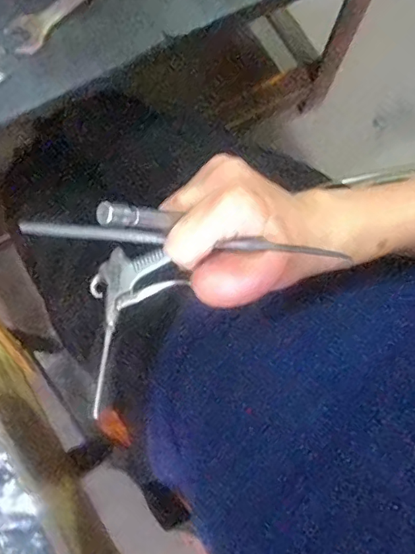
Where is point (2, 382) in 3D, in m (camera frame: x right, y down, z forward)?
(-0.204, 0.105, 0.504)

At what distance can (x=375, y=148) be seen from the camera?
119.5cm

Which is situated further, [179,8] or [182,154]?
[182,154]

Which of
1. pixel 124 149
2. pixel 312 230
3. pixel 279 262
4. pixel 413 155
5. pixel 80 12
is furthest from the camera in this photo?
pixel 413 155

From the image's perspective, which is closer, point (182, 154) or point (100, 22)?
point (100, 22)

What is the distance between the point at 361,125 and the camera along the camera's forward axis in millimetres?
1165

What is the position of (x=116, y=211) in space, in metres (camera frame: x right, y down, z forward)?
(-0.044, -0.031, 0.243)

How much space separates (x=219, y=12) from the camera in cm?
49.1

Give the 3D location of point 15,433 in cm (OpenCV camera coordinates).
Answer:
(-17.0, 13.8, 45.1)

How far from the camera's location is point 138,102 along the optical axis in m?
0.497

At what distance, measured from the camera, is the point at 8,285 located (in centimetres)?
95.3

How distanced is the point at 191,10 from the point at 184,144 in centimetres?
12.7

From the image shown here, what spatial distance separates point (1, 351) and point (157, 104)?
0.305m

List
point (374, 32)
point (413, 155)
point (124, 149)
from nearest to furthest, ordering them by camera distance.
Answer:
point (124, 149), point (374, 32), point (413, 155)

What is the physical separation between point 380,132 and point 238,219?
1.028m

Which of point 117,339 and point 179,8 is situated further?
point 117,339

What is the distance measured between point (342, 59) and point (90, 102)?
66.4 centimetres

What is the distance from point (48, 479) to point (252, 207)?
34.4 centimetres

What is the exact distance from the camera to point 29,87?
17.93 inches

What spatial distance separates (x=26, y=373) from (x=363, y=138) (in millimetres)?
928

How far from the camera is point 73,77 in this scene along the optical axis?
465 millimetres

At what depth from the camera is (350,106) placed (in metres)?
1.147

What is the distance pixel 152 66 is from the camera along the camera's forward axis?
489mm
